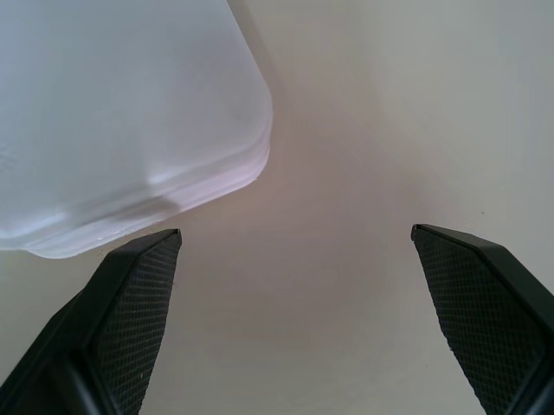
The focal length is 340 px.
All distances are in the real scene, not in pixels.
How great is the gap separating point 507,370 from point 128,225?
0.101 metres

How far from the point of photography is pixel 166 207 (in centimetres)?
10.6

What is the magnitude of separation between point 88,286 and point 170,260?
0.030 metres

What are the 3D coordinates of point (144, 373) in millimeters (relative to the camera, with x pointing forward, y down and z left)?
(73, 36, 28)

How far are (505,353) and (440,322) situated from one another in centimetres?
2.3

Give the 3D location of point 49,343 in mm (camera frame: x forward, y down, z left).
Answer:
(57, 23, 37)

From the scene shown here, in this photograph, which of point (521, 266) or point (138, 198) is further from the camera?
point (138, 198)

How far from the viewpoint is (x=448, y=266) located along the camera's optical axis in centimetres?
8.2

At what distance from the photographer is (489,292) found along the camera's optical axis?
0.222 feet

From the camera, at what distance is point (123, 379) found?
2.50 inches

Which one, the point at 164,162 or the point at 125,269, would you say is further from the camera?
the point at 164,162

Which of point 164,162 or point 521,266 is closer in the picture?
point 521,266

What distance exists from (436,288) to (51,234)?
4.36 inches

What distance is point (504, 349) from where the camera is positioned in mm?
64

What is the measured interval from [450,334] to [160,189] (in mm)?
88

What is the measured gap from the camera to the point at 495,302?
66mm

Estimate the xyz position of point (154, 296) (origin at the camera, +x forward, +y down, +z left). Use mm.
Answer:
(79, 21, 27)

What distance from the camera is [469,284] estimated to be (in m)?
0.074

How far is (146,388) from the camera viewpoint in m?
0.076

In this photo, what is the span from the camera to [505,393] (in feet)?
0.208

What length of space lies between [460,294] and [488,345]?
0.012 meters
